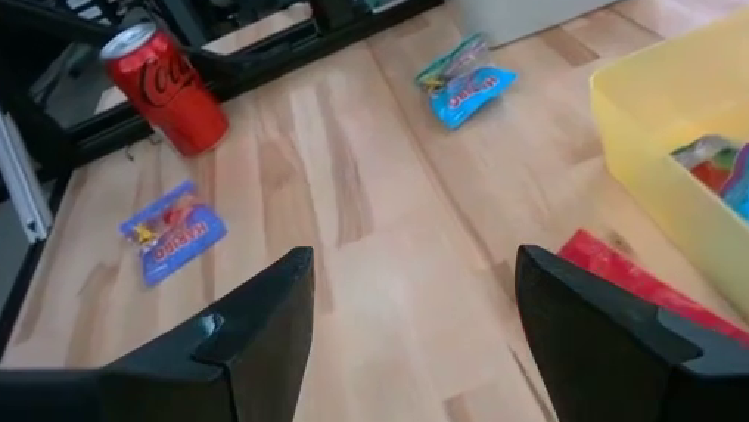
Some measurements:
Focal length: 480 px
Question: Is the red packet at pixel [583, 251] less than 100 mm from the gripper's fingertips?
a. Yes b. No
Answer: b. No

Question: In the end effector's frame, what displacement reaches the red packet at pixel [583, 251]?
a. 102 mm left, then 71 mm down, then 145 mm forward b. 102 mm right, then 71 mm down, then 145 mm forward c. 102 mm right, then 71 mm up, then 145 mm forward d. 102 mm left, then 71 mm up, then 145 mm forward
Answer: b. 102 mm right, then 71 mm down, then 145 mm forward

